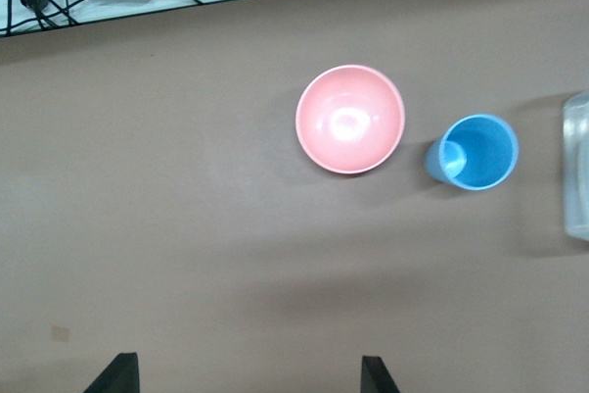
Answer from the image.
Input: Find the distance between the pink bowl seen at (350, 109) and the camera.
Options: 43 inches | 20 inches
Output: 20 inches
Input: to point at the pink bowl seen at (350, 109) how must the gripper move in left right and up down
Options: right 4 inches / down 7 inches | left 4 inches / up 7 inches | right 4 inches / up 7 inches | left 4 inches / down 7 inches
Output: right 4 inches / up 7 inches
